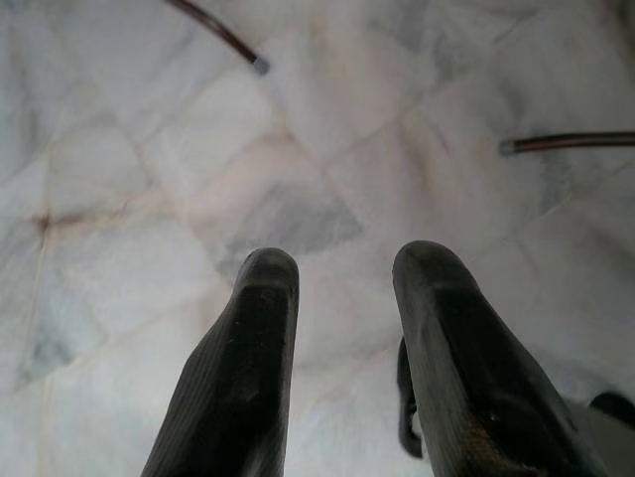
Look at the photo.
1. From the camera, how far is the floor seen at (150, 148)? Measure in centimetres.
75 centimetres
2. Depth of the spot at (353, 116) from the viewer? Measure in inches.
28 inches
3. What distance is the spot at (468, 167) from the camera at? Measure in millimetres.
681 millimetres
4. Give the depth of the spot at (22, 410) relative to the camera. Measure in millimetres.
702 millimetres
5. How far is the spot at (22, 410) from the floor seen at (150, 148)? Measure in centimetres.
51 centimetres
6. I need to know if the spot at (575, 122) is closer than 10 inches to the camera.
No
